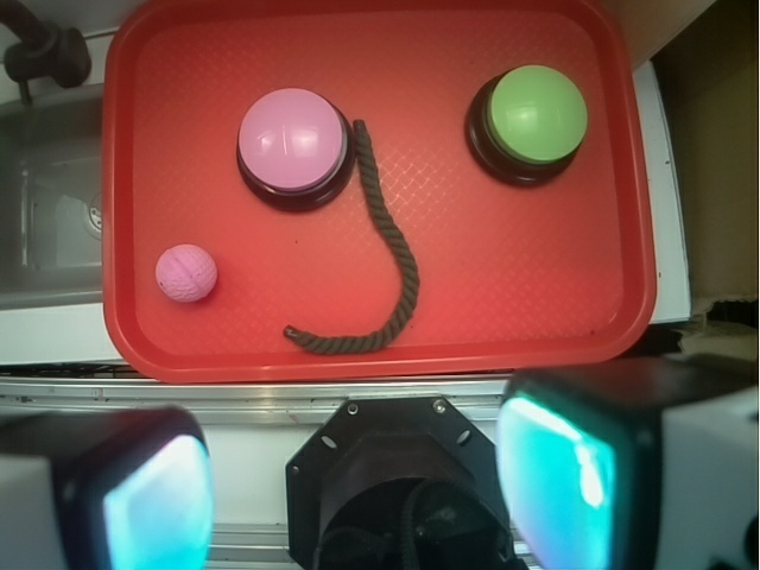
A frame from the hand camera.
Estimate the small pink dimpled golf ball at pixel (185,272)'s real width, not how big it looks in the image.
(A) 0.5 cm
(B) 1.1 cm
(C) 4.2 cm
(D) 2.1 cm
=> (C)
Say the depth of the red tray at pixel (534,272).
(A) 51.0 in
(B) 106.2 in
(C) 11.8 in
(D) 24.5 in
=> (C)
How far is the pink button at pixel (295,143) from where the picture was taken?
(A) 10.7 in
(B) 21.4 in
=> (A)
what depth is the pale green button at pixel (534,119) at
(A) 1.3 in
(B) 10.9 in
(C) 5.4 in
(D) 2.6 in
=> (B)
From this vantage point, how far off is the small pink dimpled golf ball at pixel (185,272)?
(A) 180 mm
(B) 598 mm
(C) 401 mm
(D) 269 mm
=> (D)
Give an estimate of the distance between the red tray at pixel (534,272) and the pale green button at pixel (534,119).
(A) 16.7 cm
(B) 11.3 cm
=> (B)
